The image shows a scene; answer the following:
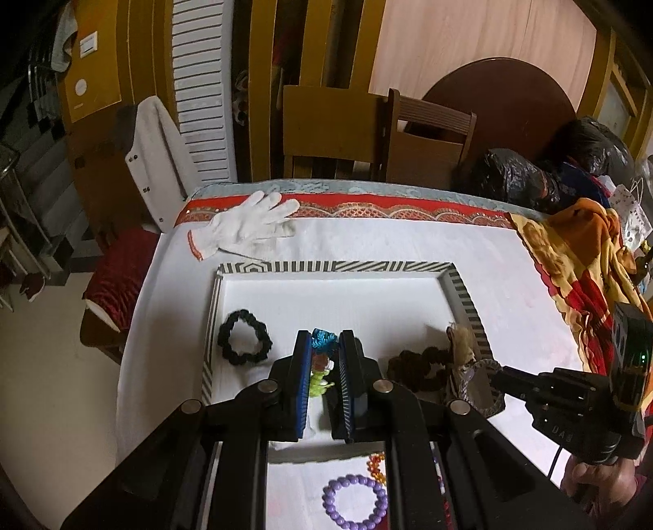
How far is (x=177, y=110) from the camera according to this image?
0.650 meters

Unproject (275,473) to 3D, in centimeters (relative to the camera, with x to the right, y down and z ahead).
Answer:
(-5.2, 20.1, 18.8)

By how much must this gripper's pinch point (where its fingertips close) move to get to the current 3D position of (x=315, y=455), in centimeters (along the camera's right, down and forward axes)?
(-1.2, 14.4, 6.9)

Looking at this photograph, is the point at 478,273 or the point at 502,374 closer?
the point at 502,374

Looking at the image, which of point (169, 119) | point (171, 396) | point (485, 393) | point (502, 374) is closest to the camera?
point (502, 374)

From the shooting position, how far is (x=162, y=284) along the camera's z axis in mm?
307

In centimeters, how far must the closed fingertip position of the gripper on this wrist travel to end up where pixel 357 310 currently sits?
19.1

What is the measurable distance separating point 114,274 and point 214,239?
2.151ft

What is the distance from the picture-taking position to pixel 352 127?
2.547 feet

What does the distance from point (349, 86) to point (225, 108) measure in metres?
0.460

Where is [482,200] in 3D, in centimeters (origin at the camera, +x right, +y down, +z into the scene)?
(42.4, -20.0, 57.1)

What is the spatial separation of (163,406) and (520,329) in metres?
0.532

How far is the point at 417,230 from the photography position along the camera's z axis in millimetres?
442

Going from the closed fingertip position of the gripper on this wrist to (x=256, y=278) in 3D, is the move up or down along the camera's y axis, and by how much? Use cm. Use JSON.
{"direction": "up", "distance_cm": 2.8}

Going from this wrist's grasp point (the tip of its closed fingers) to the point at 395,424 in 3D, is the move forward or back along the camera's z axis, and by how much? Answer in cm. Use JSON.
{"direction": "back", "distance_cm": 7.4}

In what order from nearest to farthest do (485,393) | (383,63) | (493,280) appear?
1. (485,393)
2. (493,280)
3. (383,63)

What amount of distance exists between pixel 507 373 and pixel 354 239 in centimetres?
30.0

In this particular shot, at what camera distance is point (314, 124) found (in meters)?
0.765

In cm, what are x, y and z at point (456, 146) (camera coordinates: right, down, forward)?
(50.6, -50.1, 79.8)

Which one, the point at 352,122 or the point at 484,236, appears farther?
the point at 352,122

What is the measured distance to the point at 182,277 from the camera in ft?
1.047

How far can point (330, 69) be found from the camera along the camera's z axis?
0.715 m

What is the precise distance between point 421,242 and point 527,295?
0.835 ft

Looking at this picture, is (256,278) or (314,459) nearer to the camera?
(314,459)

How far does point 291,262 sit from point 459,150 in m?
0.900

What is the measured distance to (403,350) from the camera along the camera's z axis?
0.277 m

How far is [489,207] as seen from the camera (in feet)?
1.828
